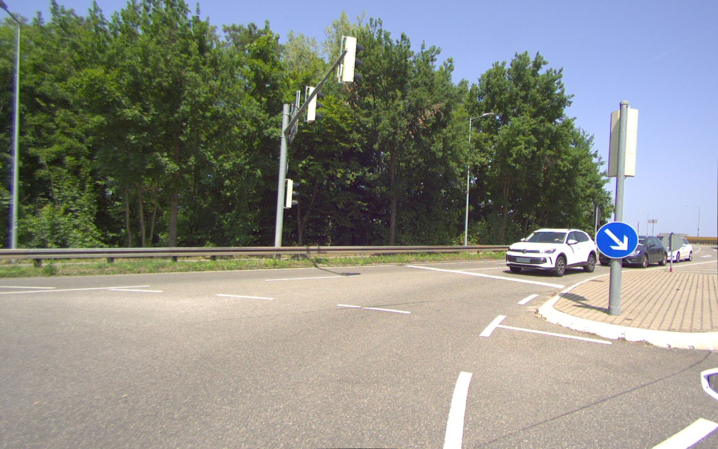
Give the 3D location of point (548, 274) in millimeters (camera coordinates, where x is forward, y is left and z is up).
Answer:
(12527, -6358, -1539)

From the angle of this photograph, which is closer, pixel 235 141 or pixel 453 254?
pixel 235 141

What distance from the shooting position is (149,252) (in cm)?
1316

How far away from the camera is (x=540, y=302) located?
24.5 feet

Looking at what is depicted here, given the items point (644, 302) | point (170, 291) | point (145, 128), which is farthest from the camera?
point (145, 128)

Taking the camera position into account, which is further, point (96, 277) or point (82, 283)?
point (96, 277)

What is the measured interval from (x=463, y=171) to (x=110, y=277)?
17410mm

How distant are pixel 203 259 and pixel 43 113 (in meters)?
16.0

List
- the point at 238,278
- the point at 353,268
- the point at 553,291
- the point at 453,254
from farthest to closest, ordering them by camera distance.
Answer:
the point at 453,254 → the point at 353,268 → the point at 238,278 → the point at 553,291

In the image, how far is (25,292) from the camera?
25.9 ft

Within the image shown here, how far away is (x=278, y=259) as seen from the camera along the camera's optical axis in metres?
14.8

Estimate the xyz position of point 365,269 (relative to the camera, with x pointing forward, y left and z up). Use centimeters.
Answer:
(1295, -11, -145)

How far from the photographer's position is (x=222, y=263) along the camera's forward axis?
13.6 metres

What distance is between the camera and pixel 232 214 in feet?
59.5

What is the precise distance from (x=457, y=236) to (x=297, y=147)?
42.1 feet

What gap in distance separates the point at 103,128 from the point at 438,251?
1577 centimetres

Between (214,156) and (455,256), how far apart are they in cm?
1277

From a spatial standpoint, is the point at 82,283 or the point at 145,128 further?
the point at 145,128

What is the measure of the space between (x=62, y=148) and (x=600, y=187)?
1595 inches

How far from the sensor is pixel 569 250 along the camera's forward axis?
13512mm

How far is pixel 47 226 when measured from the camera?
15.3 meters

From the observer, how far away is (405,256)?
1776 centimetres

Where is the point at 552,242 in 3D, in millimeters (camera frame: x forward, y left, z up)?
(12912, -6686, -512)
